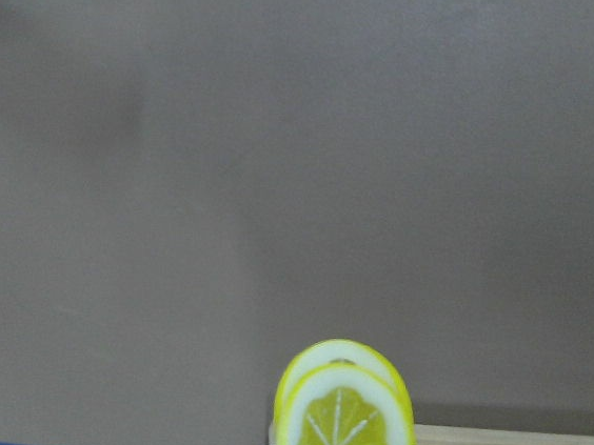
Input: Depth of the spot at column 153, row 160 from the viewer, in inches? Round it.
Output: I'd estimate 11 inches.
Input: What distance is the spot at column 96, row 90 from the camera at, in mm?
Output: 280 millimeters.
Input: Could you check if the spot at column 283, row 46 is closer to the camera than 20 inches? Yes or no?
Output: Yes.
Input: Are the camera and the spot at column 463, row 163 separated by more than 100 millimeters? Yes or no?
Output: Yes.
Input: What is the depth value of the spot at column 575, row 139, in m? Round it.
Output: Somewhere near 0.25 meters.
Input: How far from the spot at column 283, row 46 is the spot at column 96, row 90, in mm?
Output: 111 millimeters or so.
